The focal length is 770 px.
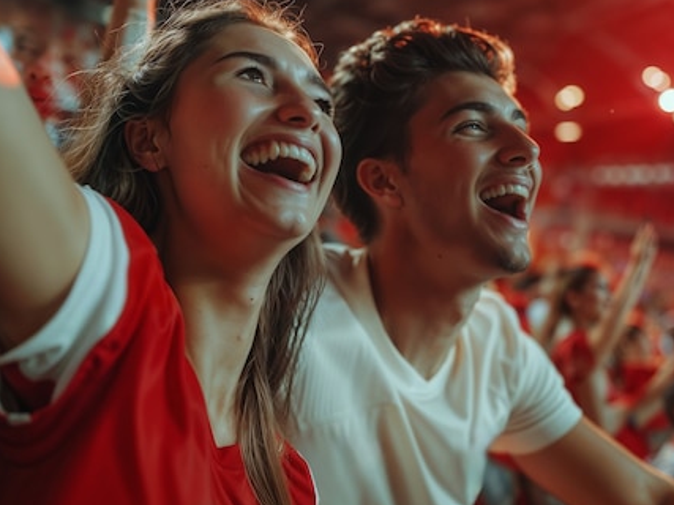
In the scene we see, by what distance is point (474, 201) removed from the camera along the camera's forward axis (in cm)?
175

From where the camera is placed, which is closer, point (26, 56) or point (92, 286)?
point (92, 286)

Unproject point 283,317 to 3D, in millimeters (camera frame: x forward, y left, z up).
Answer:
(1520, 105, -129)

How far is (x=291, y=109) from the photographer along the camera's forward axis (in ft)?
4.07

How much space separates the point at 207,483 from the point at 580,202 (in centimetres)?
2056

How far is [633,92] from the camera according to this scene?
511 inches

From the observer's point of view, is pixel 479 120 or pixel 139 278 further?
pixel 479 120

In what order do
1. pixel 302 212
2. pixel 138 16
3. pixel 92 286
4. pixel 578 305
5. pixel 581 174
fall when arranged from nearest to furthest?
pixel 92 286
pixel 302 212
pixel 138 16
pixel 578 305
pixel 581 174

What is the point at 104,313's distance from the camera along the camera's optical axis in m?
0.88

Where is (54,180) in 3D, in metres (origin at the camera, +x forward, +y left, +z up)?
(0.82, 0.29, 0.07)

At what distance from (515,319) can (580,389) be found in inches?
56.0

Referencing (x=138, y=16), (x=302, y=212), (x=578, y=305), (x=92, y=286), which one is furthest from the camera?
(x=578, y=305)

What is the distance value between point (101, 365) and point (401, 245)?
1.11 m

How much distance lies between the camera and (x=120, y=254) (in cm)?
91

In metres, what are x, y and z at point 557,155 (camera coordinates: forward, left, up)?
(6.20, -1.81, 0.80)

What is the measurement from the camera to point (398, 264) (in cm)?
190

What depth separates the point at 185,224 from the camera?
4.19ft

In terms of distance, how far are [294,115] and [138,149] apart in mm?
284

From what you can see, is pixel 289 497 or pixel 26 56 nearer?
pixel 289 497

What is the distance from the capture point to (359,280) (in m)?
1.91

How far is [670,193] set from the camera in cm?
2439

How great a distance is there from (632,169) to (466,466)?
23.8 metres

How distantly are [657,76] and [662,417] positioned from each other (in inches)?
422
